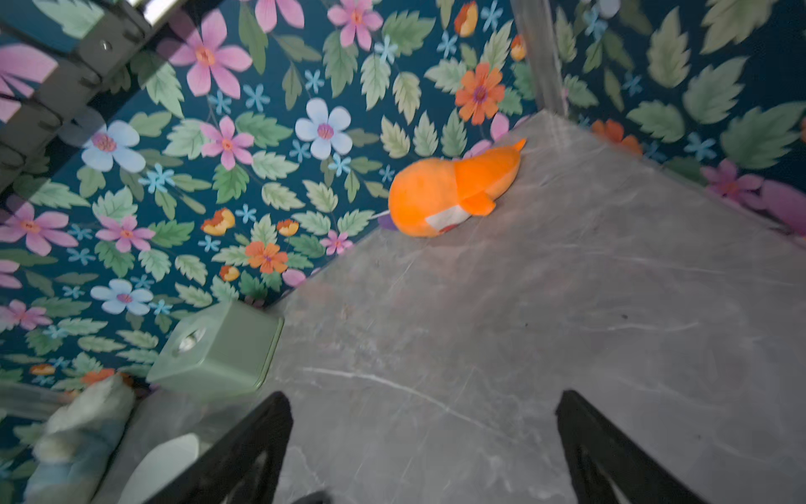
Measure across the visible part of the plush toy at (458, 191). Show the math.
True span ~ 17.3 cm
Endpoints: (388, 206), (513, 181)
Span in the image = sqrt((513 - 388)**2 + (206 - 181)**2) = 127 px
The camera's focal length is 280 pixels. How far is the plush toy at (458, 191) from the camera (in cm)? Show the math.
Distance = focal length * true span / span in the image = 280 * 17.3 / 127 = 38.1 cm
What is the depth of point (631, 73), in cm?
34.3
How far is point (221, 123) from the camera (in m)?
0.404
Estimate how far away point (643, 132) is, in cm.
36.1
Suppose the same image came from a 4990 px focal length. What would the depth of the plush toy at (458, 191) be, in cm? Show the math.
Distance = focal length * true span / span in the image = 4990 * 17.3 / 127 = 679.7 cm
